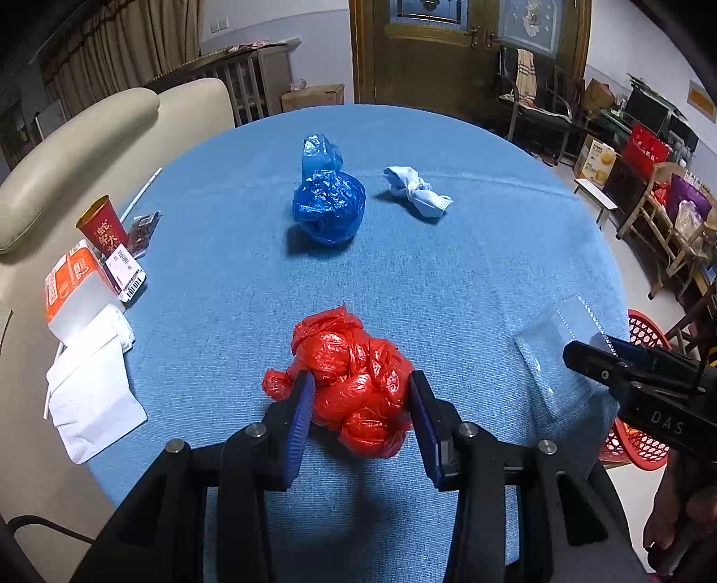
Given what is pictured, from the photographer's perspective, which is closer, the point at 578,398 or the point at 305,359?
the point at 305,359

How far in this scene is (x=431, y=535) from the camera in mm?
120

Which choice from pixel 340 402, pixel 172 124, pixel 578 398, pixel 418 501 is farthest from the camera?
pixel 172 124

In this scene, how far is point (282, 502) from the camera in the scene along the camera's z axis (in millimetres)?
136

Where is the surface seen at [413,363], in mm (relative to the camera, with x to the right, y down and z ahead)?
(39, 39, 188)

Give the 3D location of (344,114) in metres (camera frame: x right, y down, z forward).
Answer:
(-0.029, -0.437, 0.511)

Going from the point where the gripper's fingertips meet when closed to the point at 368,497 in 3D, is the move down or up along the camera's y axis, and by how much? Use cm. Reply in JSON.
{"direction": "down", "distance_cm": 8.0}

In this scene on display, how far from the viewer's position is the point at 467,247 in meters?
0.252

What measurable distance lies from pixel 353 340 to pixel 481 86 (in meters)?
2.778

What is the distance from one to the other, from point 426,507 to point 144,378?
0.801 ft

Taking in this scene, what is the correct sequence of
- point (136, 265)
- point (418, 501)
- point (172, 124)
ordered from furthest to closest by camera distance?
point (172, 124) → point (136, 265) → point (418, 501)

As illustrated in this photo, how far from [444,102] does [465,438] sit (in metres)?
2.754

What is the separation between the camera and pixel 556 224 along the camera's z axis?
27.6cm

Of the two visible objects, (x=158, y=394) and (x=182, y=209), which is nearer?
(x=158, y=394)

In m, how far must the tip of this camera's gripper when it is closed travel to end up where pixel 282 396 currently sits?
0.040

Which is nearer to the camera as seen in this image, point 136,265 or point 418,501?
point 418,501

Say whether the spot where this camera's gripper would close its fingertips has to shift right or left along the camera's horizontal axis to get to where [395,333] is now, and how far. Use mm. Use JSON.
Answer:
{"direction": "right", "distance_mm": 29}

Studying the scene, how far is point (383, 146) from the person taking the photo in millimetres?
389

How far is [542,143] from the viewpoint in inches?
72.80

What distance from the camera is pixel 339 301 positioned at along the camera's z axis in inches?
8.69

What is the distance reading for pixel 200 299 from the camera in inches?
9.02

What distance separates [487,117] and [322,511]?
9.609ft

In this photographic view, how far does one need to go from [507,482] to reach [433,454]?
2.6 cm

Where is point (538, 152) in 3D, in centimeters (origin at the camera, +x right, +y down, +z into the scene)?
(159.5, -136.7, 174.7)

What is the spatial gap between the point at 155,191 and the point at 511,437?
62.7cm

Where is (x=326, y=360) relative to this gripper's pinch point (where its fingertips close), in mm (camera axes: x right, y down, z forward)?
(-13, -12, -12)

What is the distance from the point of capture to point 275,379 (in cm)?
13.5
